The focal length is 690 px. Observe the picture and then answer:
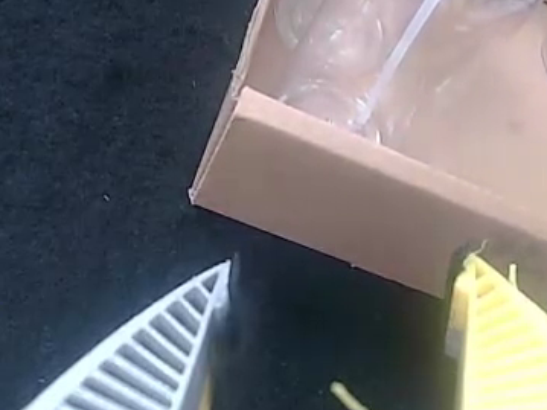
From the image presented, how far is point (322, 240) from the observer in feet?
0.637

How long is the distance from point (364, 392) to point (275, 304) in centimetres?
3.4

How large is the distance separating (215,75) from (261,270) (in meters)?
0.063

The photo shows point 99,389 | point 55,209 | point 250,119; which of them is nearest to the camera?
point 99,389

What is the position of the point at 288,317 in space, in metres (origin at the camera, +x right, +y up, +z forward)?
(0.004, -0.031, 0.191)

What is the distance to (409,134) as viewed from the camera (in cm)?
23.1

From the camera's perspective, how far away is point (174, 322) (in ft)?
0.365

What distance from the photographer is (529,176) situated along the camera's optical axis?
0.240 m

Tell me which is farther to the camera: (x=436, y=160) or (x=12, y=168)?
(x=436, y=160)

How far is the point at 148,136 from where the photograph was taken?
7.82 inches

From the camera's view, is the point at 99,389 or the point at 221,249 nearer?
the point at 99,389

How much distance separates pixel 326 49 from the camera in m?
0.202

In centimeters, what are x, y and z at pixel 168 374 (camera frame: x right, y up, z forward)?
(-1.5, -2.4, 10.1)

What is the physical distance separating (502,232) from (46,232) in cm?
11.4

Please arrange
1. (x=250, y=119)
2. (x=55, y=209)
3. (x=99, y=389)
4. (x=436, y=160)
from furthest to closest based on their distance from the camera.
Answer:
(x=436, y=160), (x=55, y=209), (x=250, y=119), (x=99, y=389)

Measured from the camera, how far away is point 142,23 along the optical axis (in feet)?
0.699

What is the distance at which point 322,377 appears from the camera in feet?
0.612

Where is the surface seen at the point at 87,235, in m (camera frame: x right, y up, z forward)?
(-0.048, -0.008, 0.183)

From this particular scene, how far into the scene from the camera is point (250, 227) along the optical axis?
19.8cm

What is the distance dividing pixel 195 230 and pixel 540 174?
12.8 centimetres

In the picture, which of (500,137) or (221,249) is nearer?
(221,249)

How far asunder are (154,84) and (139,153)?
2.3 cm

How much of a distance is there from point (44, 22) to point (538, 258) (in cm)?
15.1
